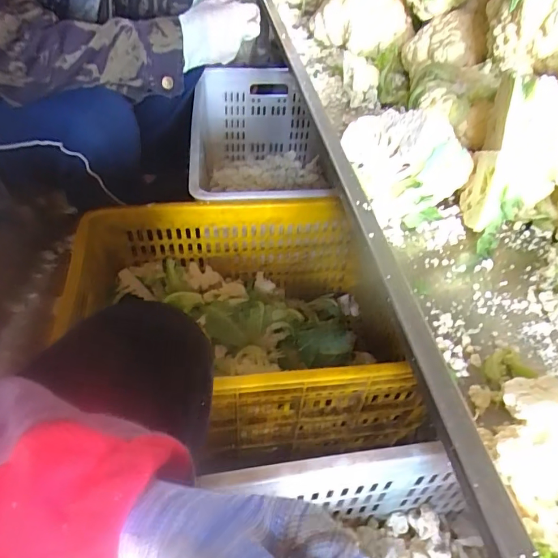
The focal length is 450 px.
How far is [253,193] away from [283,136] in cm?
49.6

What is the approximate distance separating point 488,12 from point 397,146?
0.25 metres

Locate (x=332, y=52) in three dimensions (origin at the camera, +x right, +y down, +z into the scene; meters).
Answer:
(0.095, -0.402, 0.790)

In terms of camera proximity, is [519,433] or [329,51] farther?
[329,51]

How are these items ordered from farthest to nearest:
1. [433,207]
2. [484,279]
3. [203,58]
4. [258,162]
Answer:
[258,162] → [203,58] → [433,207] → [484,279]

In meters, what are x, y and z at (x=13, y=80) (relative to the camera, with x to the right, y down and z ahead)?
(-0.338, -0.252, 0.567)

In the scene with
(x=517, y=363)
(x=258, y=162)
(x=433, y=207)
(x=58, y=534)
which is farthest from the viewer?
(x=258, y=162)

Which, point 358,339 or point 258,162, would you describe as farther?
point 258,162

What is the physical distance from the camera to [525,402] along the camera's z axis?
0.30 m

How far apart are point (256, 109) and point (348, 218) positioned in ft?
1.72

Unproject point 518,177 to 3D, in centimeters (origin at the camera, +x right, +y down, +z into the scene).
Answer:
(24.2, -10.3, 45.0)

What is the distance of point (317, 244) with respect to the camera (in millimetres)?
826

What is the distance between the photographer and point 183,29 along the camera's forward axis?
67.0 centimetres

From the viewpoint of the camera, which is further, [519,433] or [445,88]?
[445,88]

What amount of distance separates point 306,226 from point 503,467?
0.55 meters

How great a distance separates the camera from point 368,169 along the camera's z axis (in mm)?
536

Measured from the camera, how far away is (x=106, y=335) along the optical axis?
40.6cm

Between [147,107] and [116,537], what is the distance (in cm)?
61.9

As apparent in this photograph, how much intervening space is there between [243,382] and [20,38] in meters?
0.51

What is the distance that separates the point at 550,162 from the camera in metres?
0.45

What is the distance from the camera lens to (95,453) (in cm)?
20.4

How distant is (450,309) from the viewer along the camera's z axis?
0.42 meters

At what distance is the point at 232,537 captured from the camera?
0.17m
